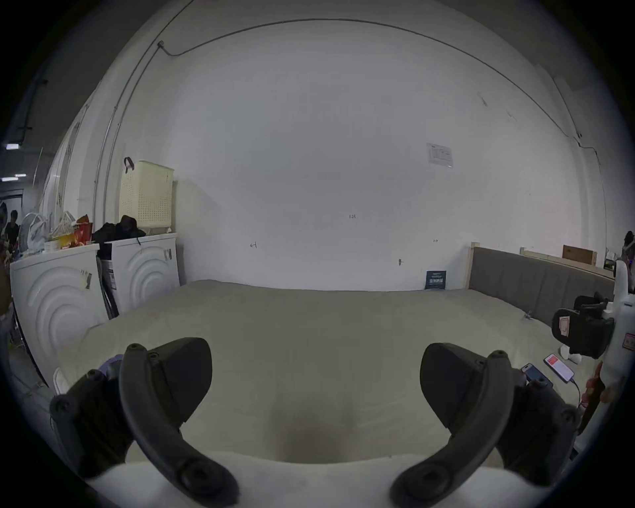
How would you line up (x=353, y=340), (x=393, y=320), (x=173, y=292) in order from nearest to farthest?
(x=353, y=340)
(x=393, y=320)
(x=173, y=292)

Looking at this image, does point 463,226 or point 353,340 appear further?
point 463,226

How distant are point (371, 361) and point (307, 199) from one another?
958mm

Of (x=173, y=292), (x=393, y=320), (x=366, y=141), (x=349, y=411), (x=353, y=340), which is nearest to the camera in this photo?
(x=349, y=411)

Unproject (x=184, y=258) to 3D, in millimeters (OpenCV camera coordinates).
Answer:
(-1048, 28, 1236)

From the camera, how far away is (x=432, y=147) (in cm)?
104.2

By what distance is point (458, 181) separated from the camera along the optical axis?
106.7 centimetres

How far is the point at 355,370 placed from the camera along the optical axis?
44.5 centimetres

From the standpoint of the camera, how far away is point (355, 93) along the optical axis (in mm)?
1003

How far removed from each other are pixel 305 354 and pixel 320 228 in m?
0.798

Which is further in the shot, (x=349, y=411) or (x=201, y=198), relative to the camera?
(x=201, y=198)

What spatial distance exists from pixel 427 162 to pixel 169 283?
1.984 meters

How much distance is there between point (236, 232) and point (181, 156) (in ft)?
2.796

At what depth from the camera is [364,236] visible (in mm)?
1157

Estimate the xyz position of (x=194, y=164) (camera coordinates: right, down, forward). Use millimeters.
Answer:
(-939, -690, 1123)

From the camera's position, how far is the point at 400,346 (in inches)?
21.31

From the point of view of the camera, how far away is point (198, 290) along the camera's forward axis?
3.269 ft

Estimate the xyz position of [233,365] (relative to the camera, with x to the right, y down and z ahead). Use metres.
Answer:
(-0.235, 0.310, 0.434)

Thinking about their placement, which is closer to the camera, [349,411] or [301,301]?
[349,411]

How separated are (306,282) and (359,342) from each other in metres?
0.670

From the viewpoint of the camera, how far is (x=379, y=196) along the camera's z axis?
3.665 feet

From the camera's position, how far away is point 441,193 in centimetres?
109.1

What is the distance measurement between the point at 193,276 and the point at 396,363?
1444 millimetres
